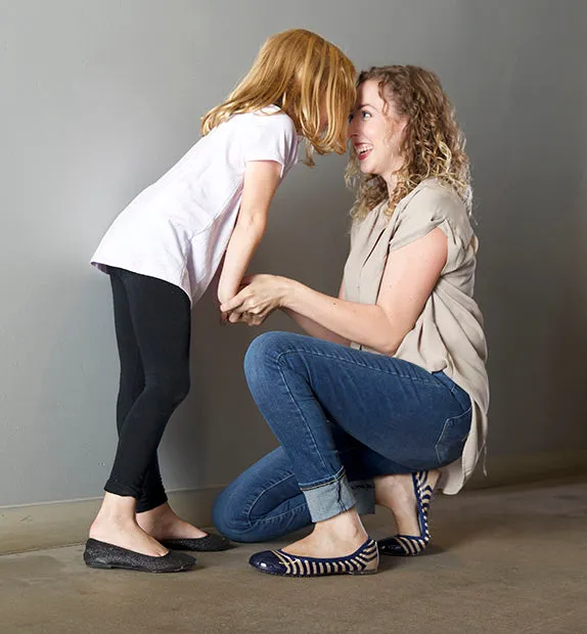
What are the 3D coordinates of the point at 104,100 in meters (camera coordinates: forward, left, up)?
(2.31, 0.46, 0.53)

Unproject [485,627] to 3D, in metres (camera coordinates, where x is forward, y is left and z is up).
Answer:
(1.66, -0.34, -0.54)

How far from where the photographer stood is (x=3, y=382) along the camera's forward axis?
7.22 feet

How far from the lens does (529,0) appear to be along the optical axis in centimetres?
317

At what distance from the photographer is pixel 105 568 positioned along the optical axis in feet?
6.56

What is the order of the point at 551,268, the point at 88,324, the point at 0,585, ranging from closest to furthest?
the point at 0,585 → the point at 88,324 → the point at 551,268

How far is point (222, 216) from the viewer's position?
2094 millimetres

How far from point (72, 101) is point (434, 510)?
1501mm

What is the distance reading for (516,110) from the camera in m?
3.16

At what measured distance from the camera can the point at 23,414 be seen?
2230mm

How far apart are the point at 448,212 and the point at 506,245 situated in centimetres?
113

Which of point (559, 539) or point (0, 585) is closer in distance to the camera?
point (0, 585)

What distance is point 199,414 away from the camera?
8.26ft

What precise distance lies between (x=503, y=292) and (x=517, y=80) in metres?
0.71

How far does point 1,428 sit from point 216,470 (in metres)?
0.61

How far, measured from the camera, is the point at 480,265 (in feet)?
10.2

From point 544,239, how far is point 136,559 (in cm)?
194

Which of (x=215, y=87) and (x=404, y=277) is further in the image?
(x=215, y=87)

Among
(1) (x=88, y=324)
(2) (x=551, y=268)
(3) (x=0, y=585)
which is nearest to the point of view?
(3) (x=0, y=585)

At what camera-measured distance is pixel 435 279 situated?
83.2 inches

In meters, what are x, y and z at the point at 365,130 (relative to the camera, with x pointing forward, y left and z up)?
(2.26, -0.17, 0.44)

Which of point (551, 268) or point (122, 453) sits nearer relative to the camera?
point (122, 453)

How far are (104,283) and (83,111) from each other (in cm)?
42
